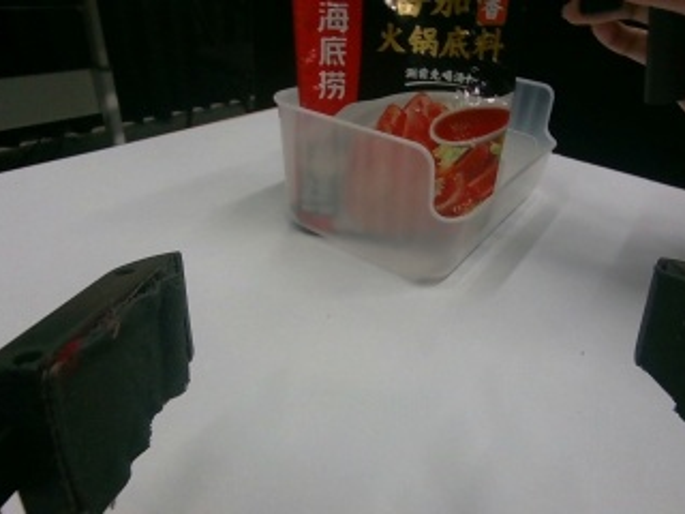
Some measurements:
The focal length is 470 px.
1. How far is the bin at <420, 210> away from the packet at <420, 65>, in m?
~0.09 m
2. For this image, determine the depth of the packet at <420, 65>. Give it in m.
~0.29 m
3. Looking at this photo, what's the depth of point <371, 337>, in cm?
~25 cm
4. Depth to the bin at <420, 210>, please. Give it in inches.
~10 in
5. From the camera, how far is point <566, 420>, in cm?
~21 cm
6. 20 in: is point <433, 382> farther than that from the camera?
no
